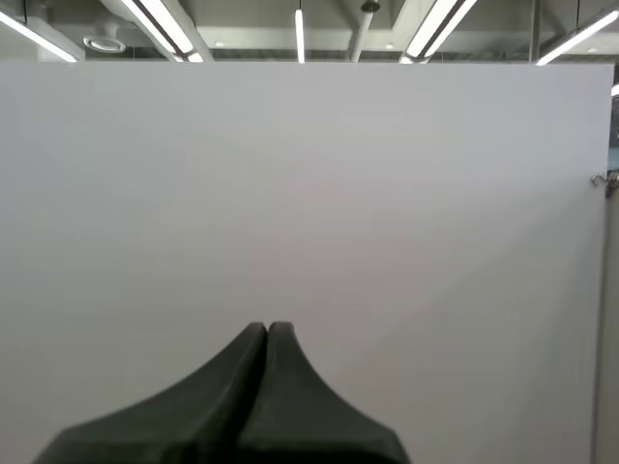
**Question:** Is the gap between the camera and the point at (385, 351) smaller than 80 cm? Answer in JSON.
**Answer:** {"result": true}

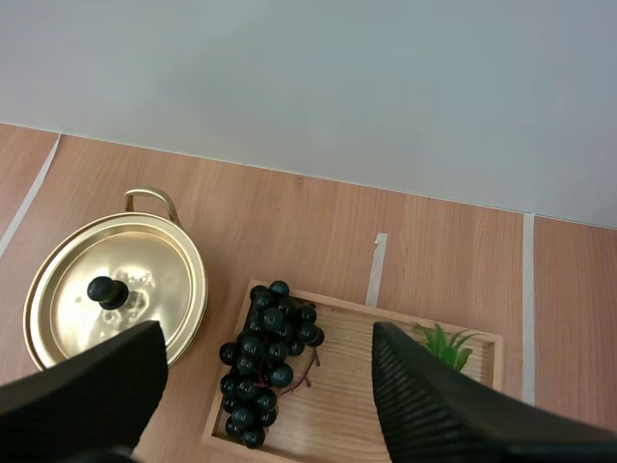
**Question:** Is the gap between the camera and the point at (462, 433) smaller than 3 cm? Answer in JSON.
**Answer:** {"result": false}

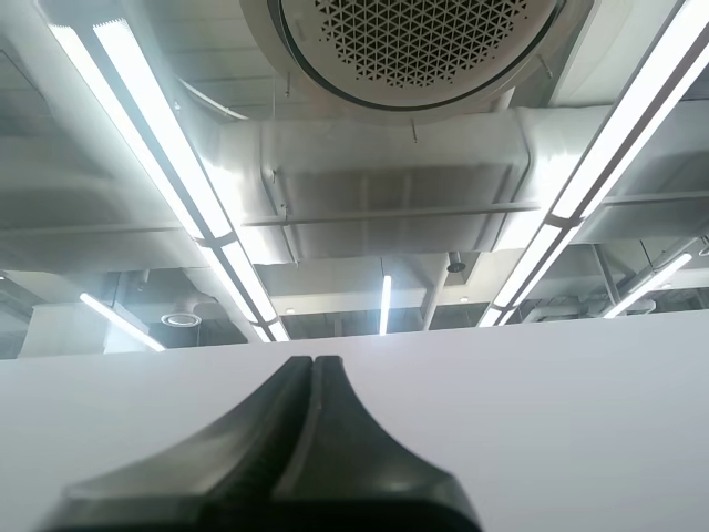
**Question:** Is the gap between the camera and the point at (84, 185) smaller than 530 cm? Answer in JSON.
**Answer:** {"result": true}

